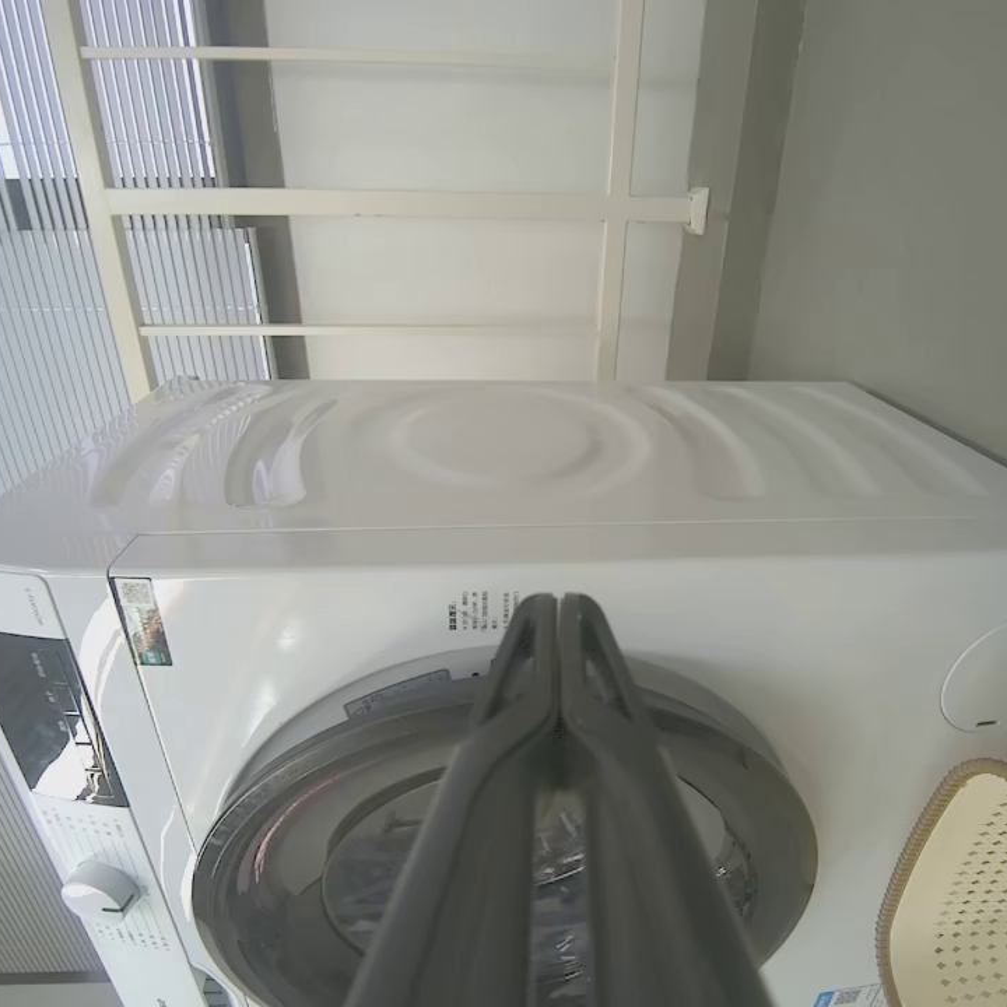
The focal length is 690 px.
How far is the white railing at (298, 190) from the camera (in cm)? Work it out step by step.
Physical span ≈ 80.5 cm
Endpoints: (82, 199), (630, 177)
Apparent span = √((630 - 82)² + (199 - 177)²) = 548 px
Depth = focal length · physical span / apparent span = 690 · 80.5 / 548 = 101.4 cm
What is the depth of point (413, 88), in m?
1.02
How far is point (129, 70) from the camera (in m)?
0.99
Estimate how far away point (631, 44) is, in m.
0.96
